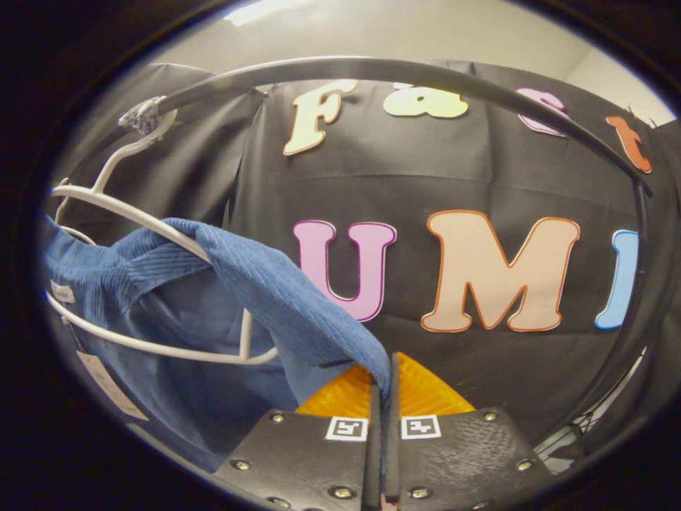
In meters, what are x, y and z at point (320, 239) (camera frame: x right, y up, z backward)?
(-0.053, 0.046, -0.577)

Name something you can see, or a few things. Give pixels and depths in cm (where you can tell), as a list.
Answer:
- blue garment (264, 283): 11.0 cm
- paper tag (107, 384)
- black rail (384, 70)
- white hanger (144, 219)

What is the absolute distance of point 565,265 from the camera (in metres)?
0.29

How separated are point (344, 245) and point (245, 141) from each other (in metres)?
0.74

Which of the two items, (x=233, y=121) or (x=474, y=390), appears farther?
(x=233, y=121)

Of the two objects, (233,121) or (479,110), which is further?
(233,121)

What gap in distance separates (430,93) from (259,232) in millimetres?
736

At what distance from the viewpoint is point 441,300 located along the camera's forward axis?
42.8cm

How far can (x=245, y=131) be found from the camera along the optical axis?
791 mm

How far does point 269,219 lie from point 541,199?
0.74m

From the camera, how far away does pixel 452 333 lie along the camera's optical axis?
0.42m

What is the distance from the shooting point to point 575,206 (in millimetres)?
280

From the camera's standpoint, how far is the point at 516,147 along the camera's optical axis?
36.2cm

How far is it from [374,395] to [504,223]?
0.45 meters

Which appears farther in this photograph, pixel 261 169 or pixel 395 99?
pixel 261 169

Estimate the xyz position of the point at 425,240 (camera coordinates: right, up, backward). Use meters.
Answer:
(0.180, 0.036, -0.446)

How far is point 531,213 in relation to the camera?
0.33 m

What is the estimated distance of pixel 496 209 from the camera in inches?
14.65
